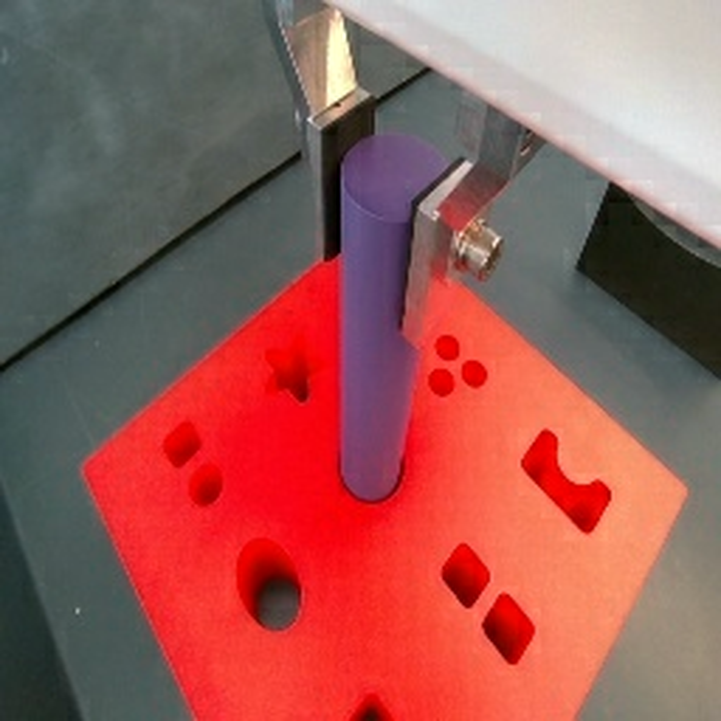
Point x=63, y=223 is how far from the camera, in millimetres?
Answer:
About 338 millimetres.
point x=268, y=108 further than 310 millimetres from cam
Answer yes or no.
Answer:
Yes.
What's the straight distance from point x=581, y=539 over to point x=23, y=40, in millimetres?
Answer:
About 442 millimetres.
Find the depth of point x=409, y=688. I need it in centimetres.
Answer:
About 18.7 centimetres.
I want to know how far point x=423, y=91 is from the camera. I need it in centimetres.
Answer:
About 48.9 centimetres.
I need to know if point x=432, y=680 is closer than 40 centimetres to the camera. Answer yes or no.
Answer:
Yes.
